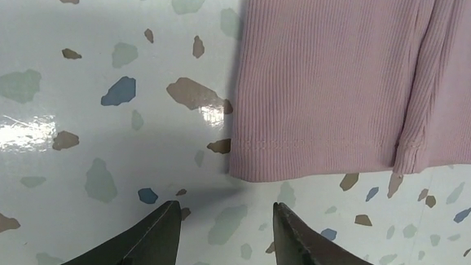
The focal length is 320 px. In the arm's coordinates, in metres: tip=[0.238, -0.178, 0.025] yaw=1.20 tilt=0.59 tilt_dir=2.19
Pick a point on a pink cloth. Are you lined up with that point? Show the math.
Pink cloth: pixel (369, 62)
Spot straight below the gripper: (216, 193)
Offset right in the picture ≈ 0.085 m
Offset up in the picture ≈ 0.063 m
Picture right, in the arm's axes = (cos(yaw), sin(yaw)) = (cos(1.20), sin(1.20)) = (0.362, 0.932)
Picture up, in the arm's axes = (-sin(yaw), cos(yaw)) = (-0.932, 0.362)
Move = offset right × picture right + offset up × picture up = 0.085 × (0.362, 0.932) + 0.063 × (-0.932, 0.362) = (-0.028, 0.102) m
Target = tip + move = (0.238, -0.178) + (-0.028, 0.102) = (0.210, -0.076) m
Length of the move = √((-0.028)² + 0.102²) = 0.106 m
Lined up (within 0.02 m)? 0.106 ≥ 0.02, so no
